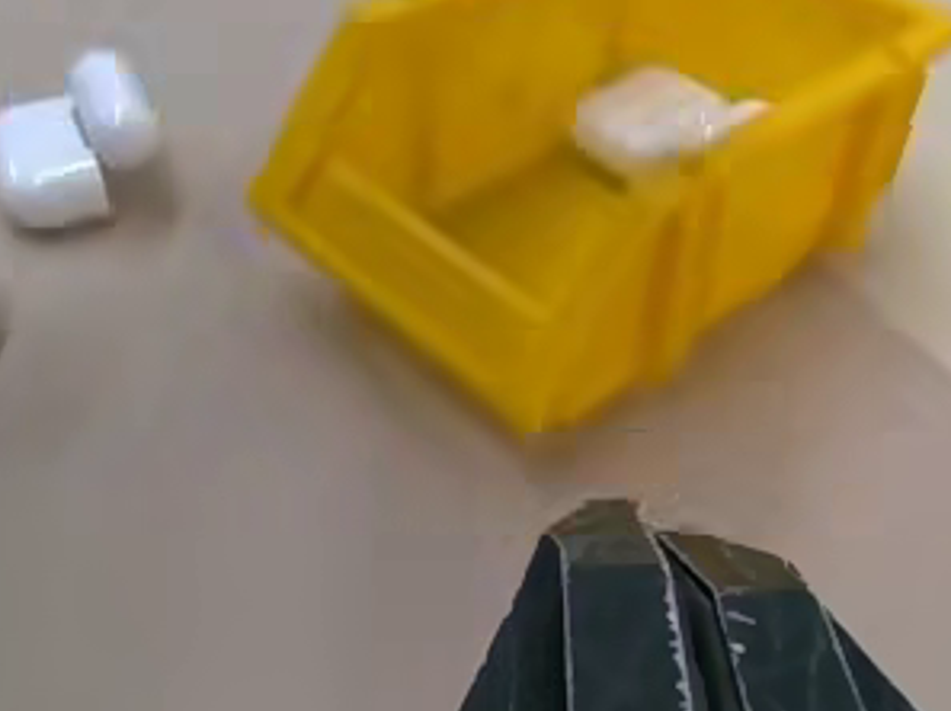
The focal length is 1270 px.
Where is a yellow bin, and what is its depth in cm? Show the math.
Location: (430, 177)
Opposite edges: (346, 19), (804, 256)
Span in pixels = sqrt((804 - 346)^2 + (256 - 19)^2) = 516 px
True span ≈ 14.4 cm
Distance from the camera = focal length * true span / span in pixels = 1270 * 14.4 / 516 = 35.4 cm
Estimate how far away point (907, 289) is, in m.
0.390
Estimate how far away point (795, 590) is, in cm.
7.7
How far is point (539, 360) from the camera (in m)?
0.307
